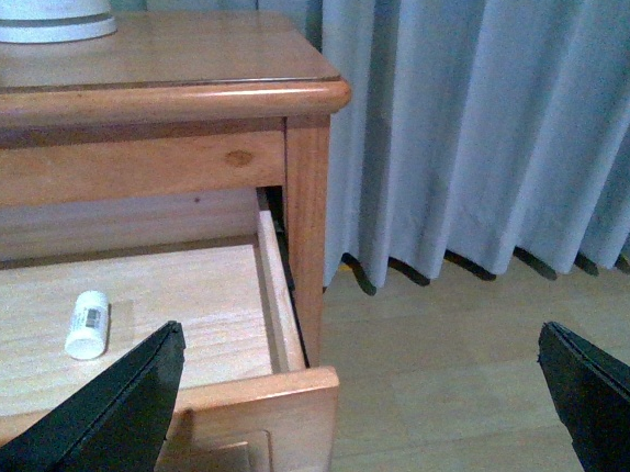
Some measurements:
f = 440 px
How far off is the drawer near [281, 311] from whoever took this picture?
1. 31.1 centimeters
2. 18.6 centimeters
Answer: 1
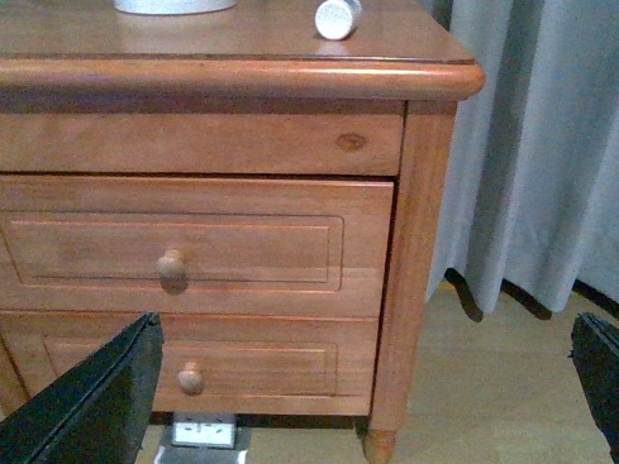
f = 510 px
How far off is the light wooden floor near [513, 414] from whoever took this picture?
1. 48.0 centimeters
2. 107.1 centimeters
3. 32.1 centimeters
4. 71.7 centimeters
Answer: 4
